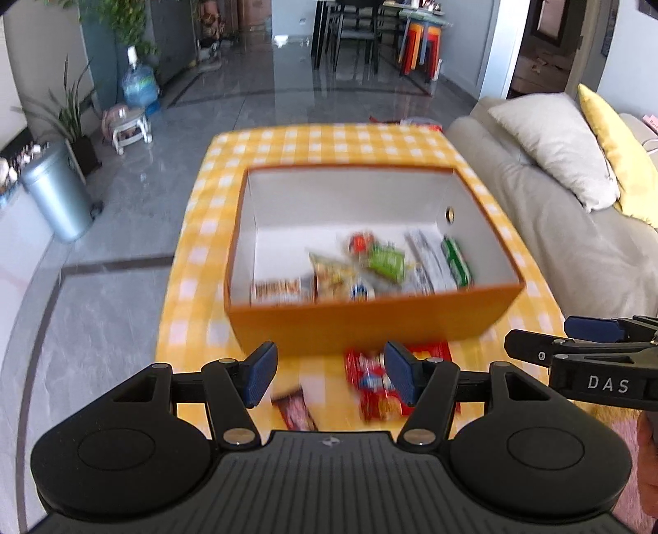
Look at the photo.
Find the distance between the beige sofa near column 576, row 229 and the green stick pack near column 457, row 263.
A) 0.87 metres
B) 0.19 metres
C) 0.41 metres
C)
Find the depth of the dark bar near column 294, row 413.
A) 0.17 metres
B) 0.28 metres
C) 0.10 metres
B)
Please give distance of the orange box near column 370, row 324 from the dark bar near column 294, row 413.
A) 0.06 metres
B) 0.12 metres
B)
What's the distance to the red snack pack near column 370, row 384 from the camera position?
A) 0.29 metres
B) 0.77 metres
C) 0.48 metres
A)
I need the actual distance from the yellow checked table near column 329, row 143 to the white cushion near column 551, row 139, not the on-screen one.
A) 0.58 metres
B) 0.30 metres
A)
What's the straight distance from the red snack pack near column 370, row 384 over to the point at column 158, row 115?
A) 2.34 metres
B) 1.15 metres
A)
